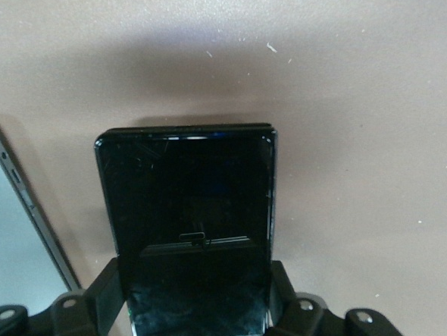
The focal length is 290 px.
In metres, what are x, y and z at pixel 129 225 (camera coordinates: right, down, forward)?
(-0.041, 0.025, 0.127)

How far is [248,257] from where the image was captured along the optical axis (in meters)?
0.134

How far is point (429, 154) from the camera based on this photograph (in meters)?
0.157

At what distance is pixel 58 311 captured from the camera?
106 millimetres

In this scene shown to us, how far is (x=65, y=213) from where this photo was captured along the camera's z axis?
0.170 metres

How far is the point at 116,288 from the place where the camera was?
13.5cm

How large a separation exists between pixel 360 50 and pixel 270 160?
2.76 inches

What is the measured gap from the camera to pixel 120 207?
124 mm

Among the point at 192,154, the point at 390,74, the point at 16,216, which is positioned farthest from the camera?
the point at 16,216

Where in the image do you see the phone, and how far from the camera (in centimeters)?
(187, 201), 12.3 centimeters

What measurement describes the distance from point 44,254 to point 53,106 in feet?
0.308

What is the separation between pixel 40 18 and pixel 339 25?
0.134 m

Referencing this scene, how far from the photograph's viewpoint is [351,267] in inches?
7.47

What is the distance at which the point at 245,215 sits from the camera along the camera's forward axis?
12.6 cm

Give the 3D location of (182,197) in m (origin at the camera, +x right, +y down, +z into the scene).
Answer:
(-0.017, 0.012, 0.122)

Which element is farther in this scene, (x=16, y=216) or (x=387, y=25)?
(x=16, y=216)

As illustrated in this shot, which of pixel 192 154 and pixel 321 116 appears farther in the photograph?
pixel 321 116

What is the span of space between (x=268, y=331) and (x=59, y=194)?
13.5cm
